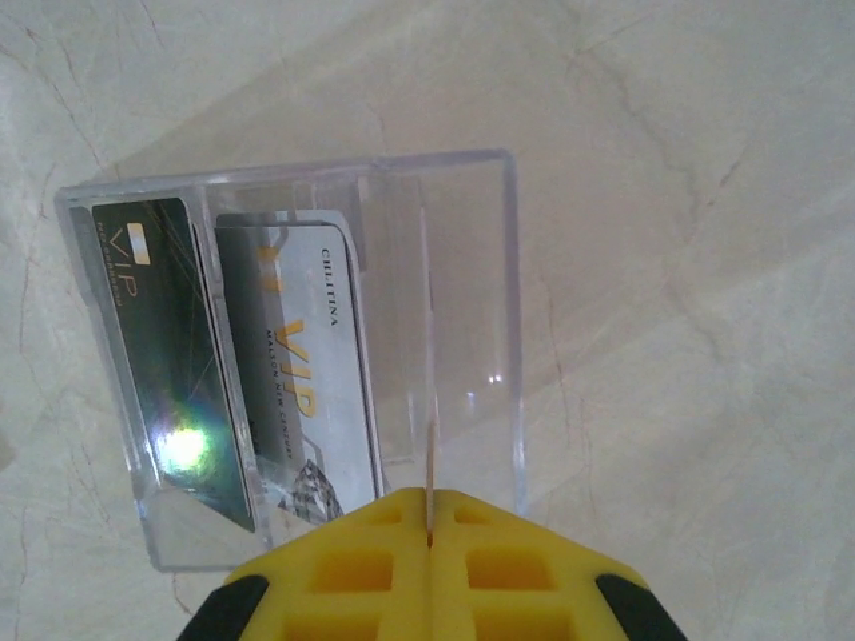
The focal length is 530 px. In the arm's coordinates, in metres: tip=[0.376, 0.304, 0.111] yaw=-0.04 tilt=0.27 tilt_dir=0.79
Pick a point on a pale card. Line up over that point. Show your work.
Pale card: at (314, 362)
Where the gripper would land: (377, 357)
Error right in the image ≈ -0.020 m
Error up in the image ≈ 0.015 m
Image right, in the arm's axes = (cos(yaw), sin(yaw)) = (cos(-0.04), sin(-0.04)) = (0.999, -0.040)
Image up, in the arm's axes = (-sin(yaw), cos(yaw)) = (0.040, 0.999)
Move = error right × image right + error up × image up = -0.020 × (0.999, -0.040) + 0.015 × (0.040, 0.999) = (-0.019, 0.016) m
Target = tip + move = (0.376, 0.304) + (-0.019, 0.016) = (0.357, 0.320) m
Distance to move = √((-0.019)² + 0.016²) = 0.025 m
Lined up before the move (within 0.02 m)? 0.025 ≥ 0.02, so no
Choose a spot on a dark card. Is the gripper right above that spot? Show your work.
Dark card: at (167, 347)
Where the gripper would land: (377, 357)
Error right in the image ≈ -0.059 m
Error up in the image ≈ 0.016 m
Image right, in the arm's axes = (cos(yaw), sin(yaw)) = (cos(-0.04), sin(-0.04)) = (0.999, -0.040)
Image up, in the arm's axes = (-sin(yaw), cos(yaw)) = (0.040, 0.999)
Move = error right × image right + error up × image up = -0.059 × (0.999, -0.040) + 0.016 × (0.040, 0.999) = (-0.058, 0.018) m
Target = tip + move = (0.376, 0.304) + (-0.058, 0.018) = (0.318, 0.322) m
Distance to move = √((-0.058)² + 0.018²) = 0.061 m
Lined up (within 0.02 m)? 0.061 ≥ 0.02, so no
